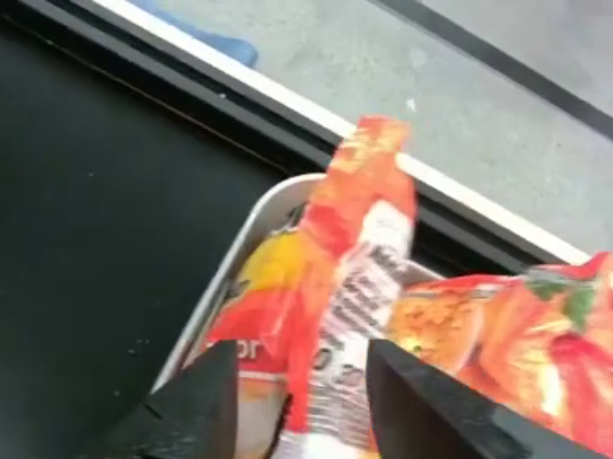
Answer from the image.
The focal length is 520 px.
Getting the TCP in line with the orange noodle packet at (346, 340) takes 0.6 cm right and 0.8 cm up.
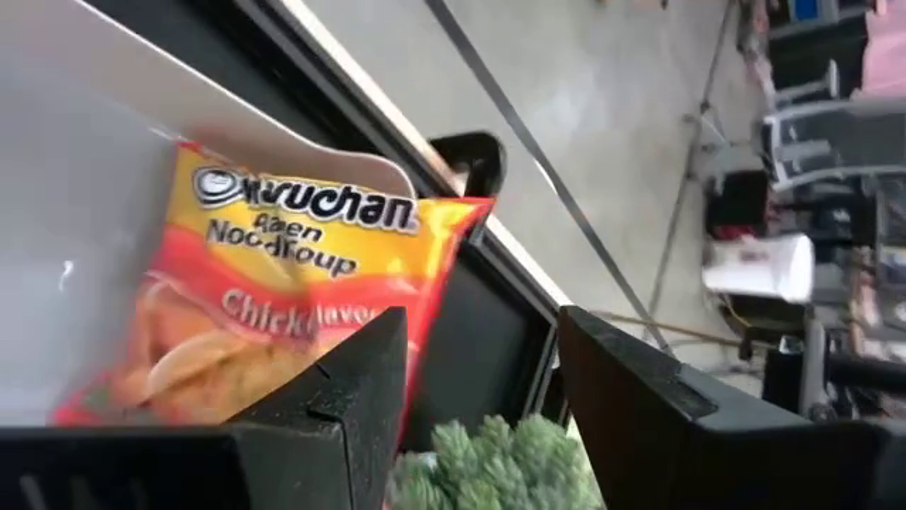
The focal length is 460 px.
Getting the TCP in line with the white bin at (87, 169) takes 15.3 cm left and 2.4 cm up.
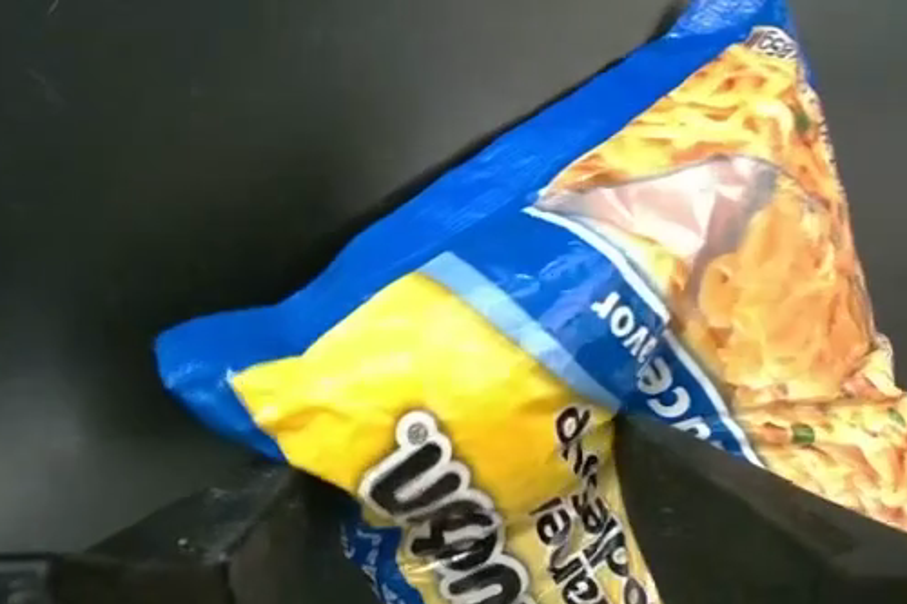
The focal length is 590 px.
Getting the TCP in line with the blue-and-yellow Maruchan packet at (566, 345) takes 0.9 cm right and 2.7 cm up.
